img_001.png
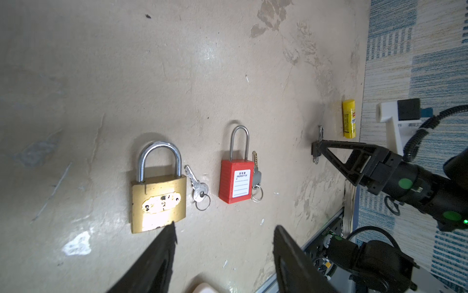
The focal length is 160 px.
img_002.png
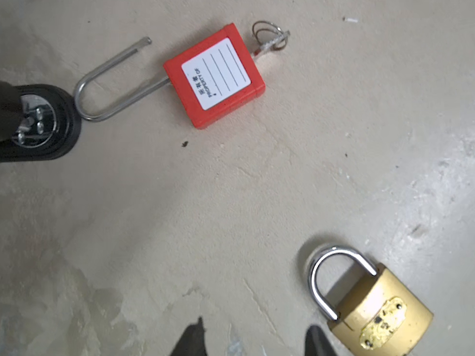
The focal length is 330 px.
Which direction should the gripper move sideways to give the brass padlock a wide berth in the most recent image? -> left
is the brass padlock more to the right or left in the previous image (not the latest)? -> left
